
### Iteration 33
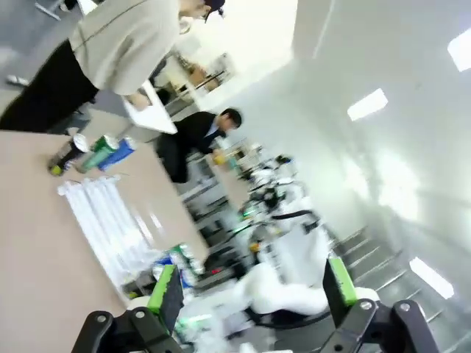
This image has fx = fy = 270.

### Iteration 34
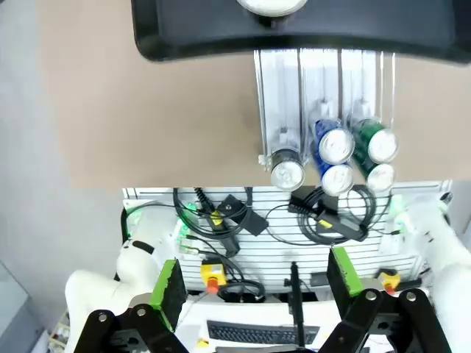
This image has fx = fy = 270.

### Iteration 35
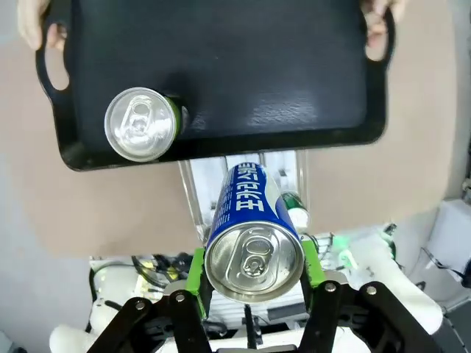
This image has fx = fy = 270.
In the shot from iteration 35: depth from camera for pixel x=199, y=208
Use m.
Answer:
0.58
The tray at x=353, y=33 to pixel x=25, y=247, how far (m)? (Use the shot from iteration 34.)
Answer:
3.46
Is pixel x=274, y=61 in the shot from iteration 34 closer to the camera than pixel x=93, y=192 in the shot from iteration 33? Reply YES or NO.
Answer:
YES
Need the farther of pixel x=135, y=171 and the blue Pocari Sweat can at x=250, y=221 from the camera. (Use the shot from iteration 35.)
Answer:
pixel x=135, y=171
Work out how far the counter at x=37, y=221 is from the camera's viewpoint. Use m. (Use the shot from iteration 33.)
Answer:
0.43
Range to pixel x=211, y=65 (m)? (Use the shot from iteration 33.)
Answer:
5.01
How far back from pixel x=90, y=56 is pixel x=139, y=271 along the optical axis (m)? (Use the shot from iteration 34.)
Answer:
0.11
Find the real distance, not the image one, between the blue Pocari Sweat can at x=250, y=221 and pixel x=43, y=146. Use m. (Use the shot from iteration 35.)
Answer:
0.59
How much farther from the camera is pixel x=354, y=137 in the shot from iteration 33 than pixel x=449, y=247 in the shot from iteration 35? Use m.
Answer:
2.02
